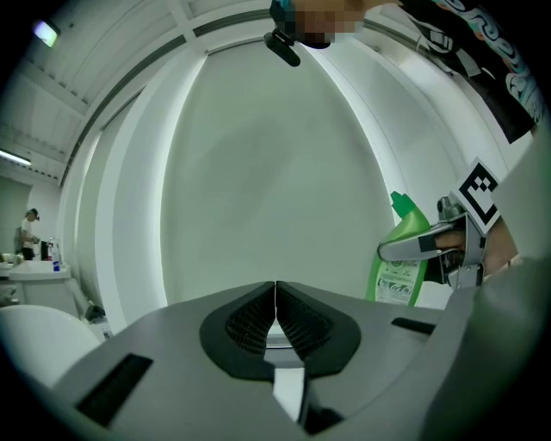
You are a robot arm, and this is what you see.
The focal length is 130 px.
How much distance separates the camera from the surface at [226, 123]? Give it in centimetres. 46.1 centimeters.
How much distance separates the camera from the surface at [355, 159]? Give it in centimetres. 36.4 centimeters.
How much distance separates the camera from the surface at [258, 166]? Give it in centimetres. 40.3 centimeters.
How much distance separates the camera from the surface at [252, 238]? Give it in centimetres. 35.9 centimeters.
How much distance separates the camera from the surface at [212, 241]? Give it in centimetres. 36.6 centimeters.
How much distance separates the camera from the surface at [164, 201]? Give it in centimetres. 41.2 centimeters.
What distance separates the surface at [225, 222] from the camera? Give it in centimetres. 37.5 centimeters.
